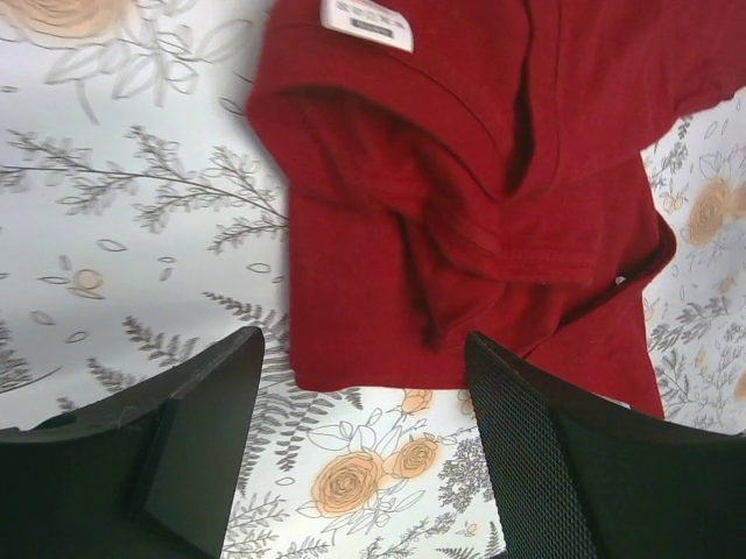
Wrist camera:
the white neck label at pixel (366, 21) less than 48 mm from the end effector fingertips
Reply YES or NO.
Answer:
NO
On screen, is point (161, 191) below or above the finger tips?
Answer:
above
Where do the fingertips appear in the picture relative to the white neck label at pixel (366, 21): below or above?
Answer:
below
